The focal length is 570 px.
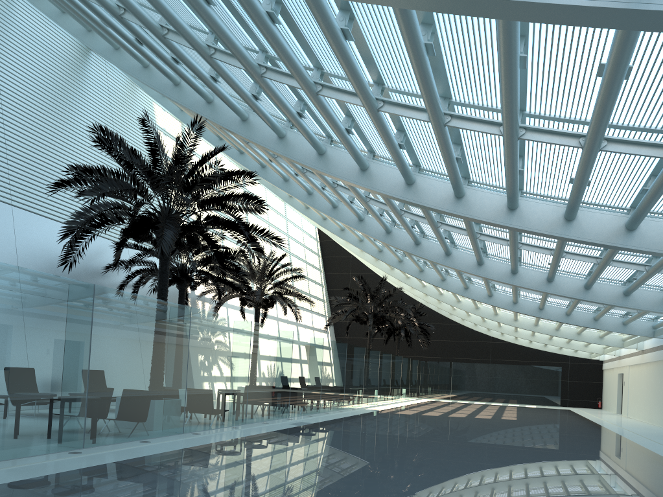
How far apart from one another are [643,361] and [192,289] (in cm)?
1979

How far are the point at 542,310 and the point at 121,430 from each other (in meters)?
16.4

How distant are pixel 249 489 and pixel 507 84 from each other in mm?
5298

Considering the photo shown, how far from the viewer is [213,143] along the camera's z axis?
65.0 feet

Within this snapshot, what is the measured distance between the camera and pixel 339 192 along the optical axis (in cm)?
1521

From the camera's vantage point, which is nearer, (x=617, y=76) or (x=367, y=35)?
(x=617, y=76)

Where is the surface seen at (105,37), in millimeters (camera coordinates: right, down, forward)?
(-4920, -4503, 13348)

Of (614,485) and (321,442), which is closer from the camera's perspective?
(614,485)

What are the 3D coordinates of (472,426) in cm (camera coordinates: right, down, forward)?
(452, 562, 1732)

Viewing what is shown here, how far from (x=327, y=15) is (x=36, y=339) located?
5761 mm

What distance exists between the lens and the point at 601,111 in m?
6.11

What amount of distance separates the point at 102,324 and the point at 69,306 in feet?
2.48

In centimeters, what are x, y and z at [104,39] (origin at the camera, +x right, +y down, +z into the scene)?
(-497, -448, 1341)

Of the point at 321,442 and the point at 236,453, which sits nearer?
the point at 236,453

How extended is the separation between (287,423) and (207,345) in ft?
13.2

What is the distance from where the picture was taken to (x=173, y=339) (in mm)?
11098

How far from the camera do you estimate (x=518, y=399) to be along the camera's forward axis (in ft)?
120

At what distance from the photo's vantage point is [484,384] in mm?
37420

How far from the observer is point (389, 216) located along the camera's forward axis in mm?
16751

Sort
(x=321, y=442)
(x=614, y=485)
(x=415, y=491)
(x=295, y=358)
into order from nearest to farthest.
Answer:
(x=415, y=491), (x=614, y=485), (x=321, y=442), (x=295, y=358)

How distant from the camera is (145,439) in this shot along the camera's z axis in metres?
10.0

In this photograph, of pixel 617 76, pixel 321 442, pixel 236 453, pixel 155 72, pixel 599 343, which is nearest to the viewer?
pixel 617 76

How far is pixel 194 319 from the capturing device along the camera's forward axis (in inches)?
467
